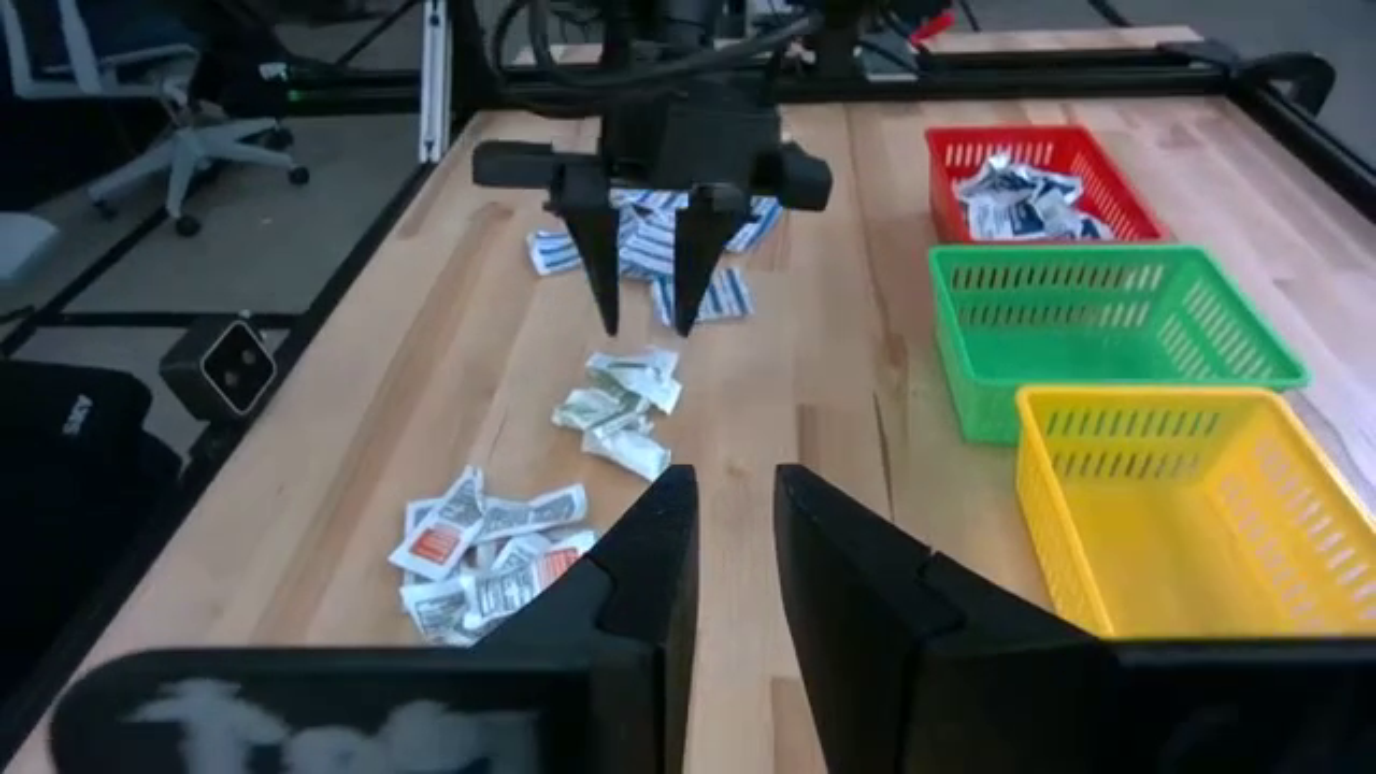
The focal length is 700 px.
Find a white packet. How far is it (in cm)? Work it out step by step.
Location: (426, 555)
Edges: (414, 570), (481, 494)
Apparent size = √((481 - 414)² + (570 - 494)²) = 101 px
Physical size ≈ 4.7 cm
Distance = focal length · physical size / apparent size = 700 · 4.7 / 101 = 32.6 cm
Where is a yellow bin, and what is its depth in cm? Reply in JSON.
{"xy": [1200, 525], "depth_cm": 32.0}
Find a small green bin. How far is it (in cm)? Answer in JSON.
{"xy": [1058, 312], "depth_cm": 41.2}
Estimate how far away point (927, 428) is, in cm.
37.7
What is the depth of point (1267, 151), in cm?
56.4
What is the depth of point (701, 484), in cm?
36.0
